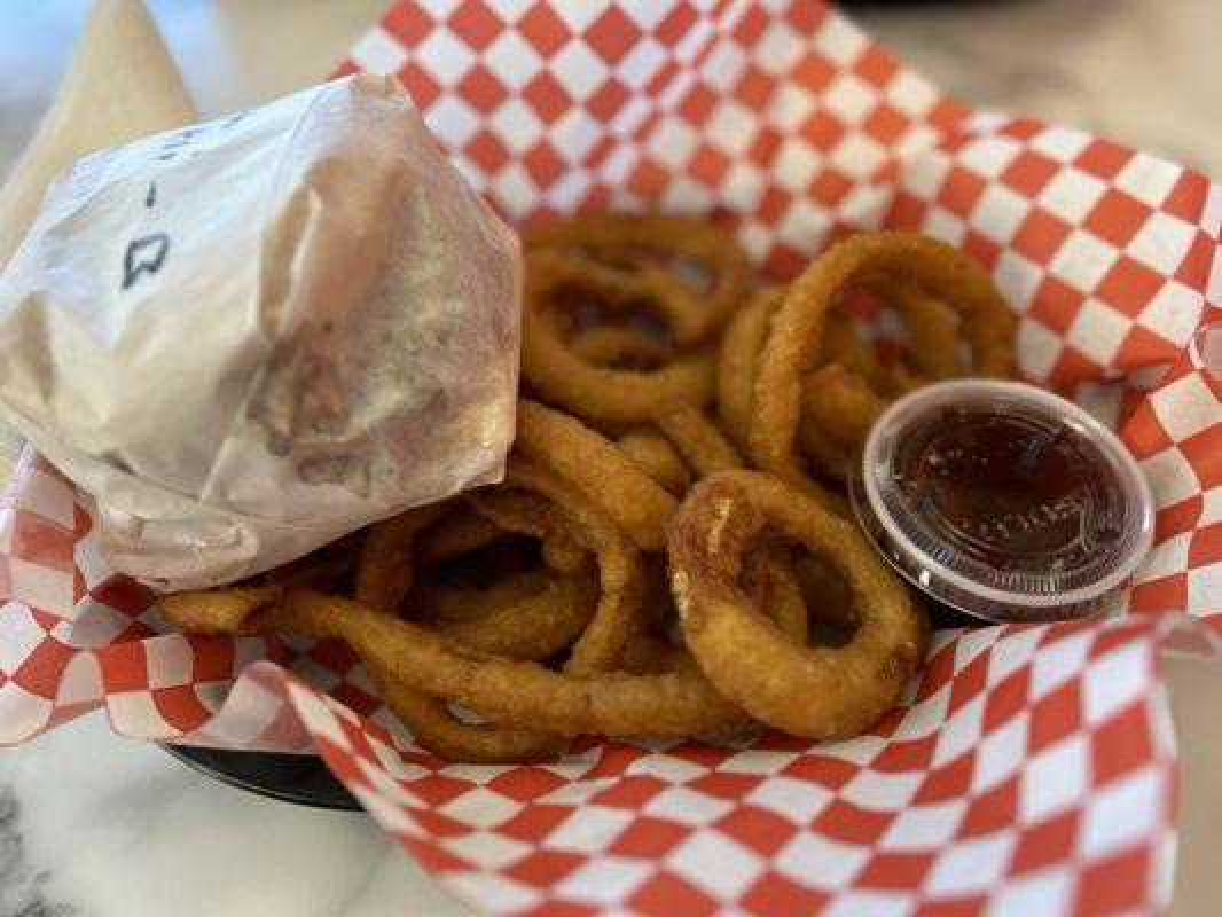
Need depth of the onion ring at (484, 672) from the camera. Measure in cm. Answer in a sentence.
Relative to the camera, the onion ring at (484, 672) sits at a depth of 33.6 centimeters.

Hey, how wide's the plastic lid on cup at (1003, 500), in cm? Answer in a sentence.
From the image, the width of the plastic lid on cup at (1003, 500) is estimated at 6.6 centimeters.

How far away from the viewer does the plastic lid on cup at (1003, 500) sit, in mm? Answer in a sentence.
The plastic lid on cup at (1003, 500) lies at roughly 364 millimeters from the camera.

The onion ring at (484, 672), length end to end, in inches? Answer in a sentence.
The true length of the onion ring at (484, 672), not its pixel size, is 4.7 inches.

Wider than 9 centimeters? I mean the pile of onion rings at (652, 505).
yes

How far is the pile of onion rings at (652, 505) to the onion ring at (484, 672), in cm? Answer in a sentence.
The distance separating the pile of onion rings at (652, 505) and the onion ring at (484, 672) is roughly 5.0 centimeters.

